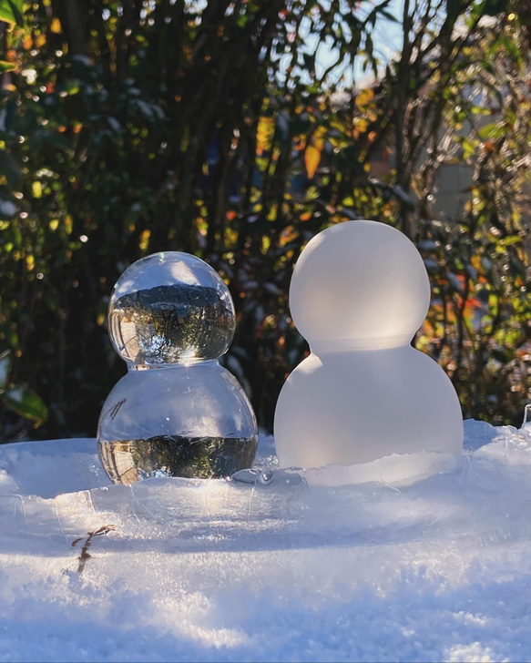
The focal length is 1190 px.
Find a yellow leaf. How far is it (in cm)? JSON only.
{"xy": [264, 134], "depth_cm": 160.4}
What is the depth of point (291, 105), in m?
1.36
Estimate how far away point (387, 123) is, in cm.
143.7
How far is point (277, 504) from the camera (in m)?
0.60
